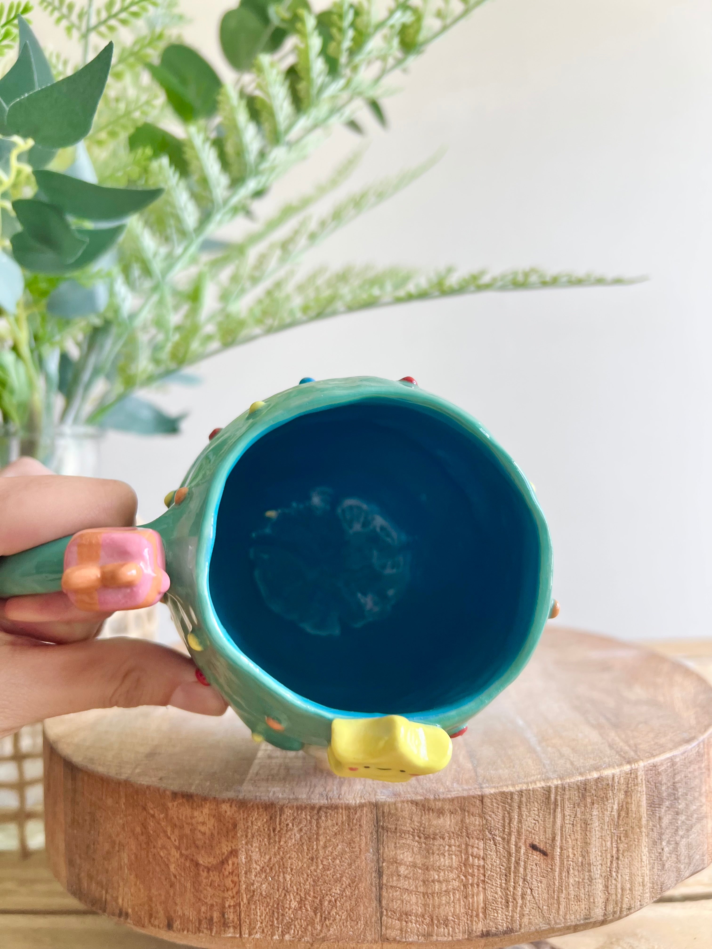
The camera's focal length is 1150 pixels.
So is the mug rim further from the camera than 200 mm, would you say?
yes

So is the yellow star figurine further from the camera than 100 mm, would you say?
yes

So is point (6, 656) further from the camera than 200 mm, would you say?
yes

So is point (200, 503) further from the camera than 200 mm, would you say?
yes

